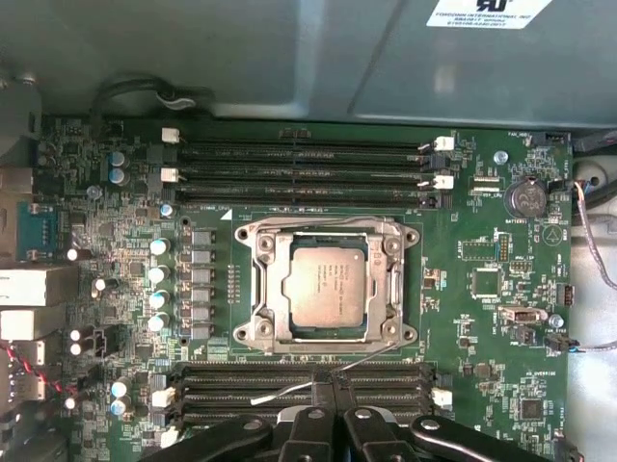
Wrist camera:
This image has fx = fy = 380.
the surface at <165, 263> camera depth (centimeters) = 20.9
the surface at <522, 315> depth (from camera) (centimeters) = 20.7
distance from the surface at <147, 409> to the surface at <384, 169> (centimeters) = 18.7
the surface at <155, 184> camera range (centimeters) = 20.3
spatial distance the surface at <69, 433> to the surface at <165, 263> (centimeters) = 10.8
depth reading for the surface at <147, 409> (centimeters) = 20.9
